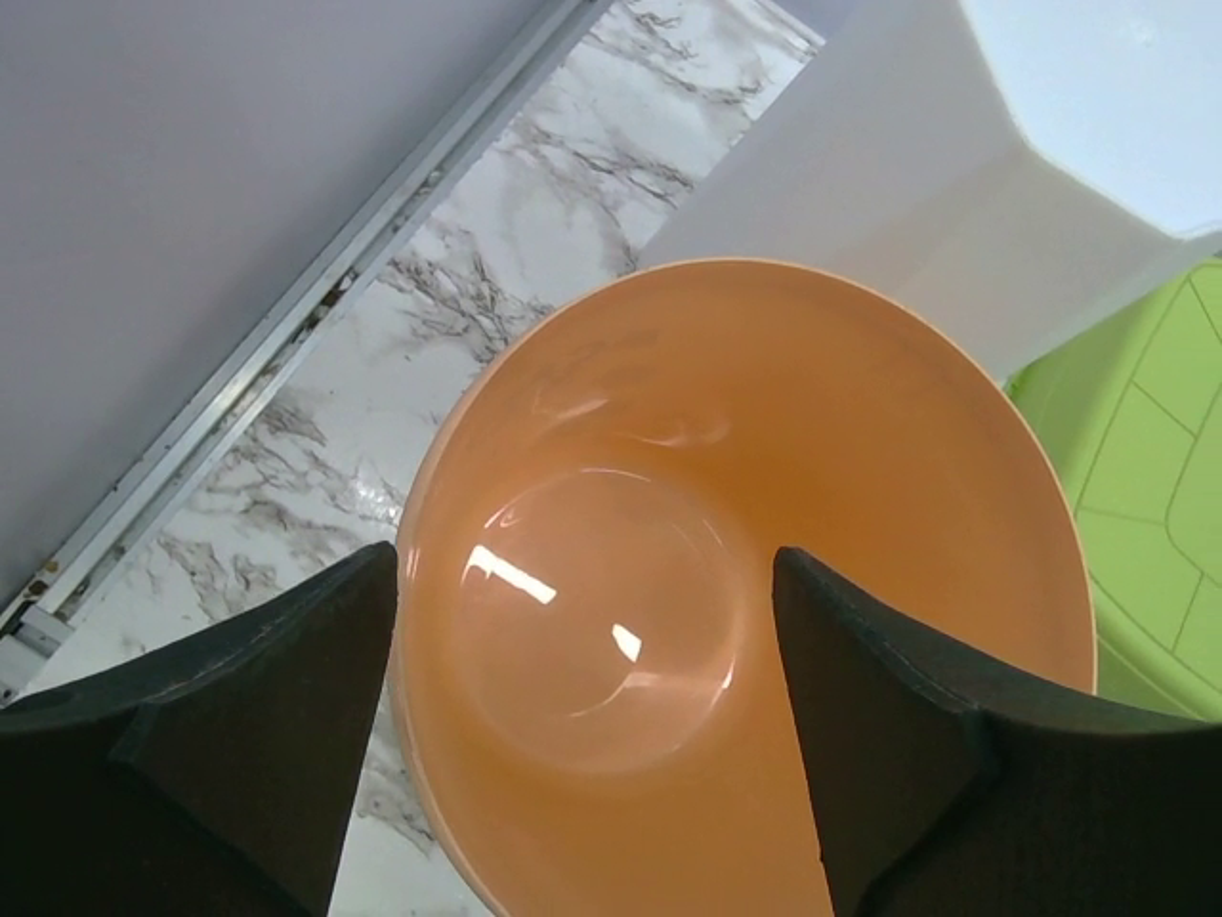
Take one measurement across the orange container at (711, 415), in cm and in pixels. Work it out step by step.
Real size ≈ 22.8 cm
Opposite edges: (438, 831), (976, 367)
Apparent size = √((976 − 438)² + (831 − 367)²) = 710 px
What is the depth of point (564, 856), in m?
0.265
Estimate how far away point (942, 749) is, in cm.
7.3
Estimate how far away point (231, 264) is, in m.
0.415
